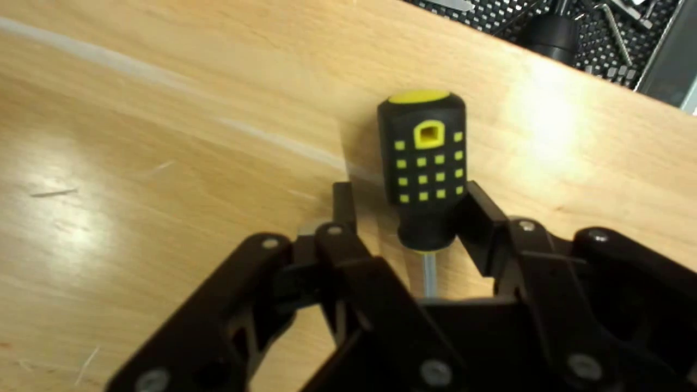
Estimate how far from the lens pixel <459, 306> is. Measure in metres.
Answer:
Depth: 0.09 metres.
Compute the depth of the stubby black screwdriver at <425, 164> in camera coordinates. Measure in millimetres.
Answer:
I'd say 154 millimetres.
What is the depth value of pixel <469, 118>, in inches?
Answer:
About 7 inches.
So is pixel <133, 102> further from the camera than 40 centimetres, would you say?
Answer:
no
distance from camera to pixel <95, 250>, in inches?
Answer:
8 inches, roughly.
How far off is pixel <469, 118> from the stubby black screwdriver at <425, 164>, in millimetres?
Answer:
I'd say 46 millimetres.
